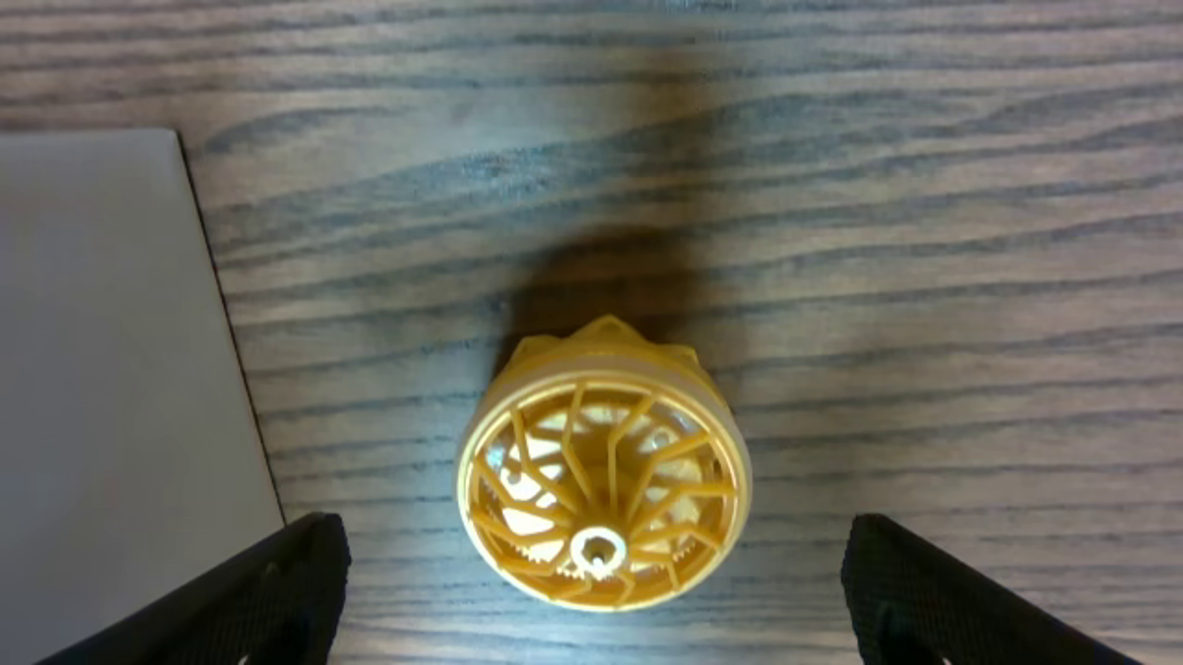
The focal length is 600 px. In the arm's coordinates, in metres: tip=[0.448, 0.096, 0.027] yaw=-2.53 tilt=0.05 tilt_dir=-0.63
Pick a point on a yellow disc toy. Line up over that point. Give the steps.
Yellow disc toy: pixel (605, 468)
Going straight down, the gripper lands at: (584, 550)
Error right in the image: about 0.004 m
Error up in the image: about 0.009 m
Image right, in the arm's axes = (cos(yaw), sin(yaw)) = (cos(-2.53), sin(-2.53)) = (-0.819, -0.574)
Image up, in the arm's axes = (-sin(yaw), cos(yaw)) = (0.574, -0.819)
Move = error right * image right + error up * image up = 0.004 * (-0.819, -0.574) + 0.009 * (0.574, -0.819) = (0.002, -0.010) m
New position = tip + move = (0.448, 0.096) + (0.002, -0.010) = (0.450, 0.086) m
Distance to move = sqrt(0.002^2 + (-0.010)^2) = 0.010 m
Lined up before the move (within 0.02 m)? 0.010 < 0.02, so yes
